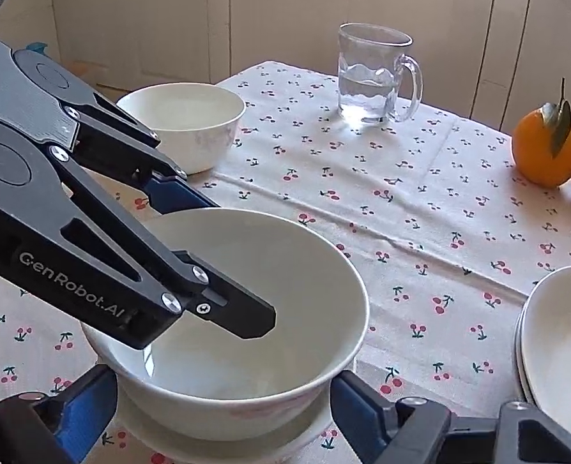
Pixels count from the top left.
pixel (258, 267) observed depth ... 195 mm
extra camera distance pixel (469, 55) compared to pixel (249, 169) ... 680 mm
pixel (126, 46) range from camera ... 1599 mm
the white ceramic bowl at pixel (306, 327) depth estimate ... 181 mm
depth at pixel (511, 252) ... 360 mm
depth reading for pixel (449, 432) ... 86 mm
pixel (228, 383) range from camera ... 179 mm
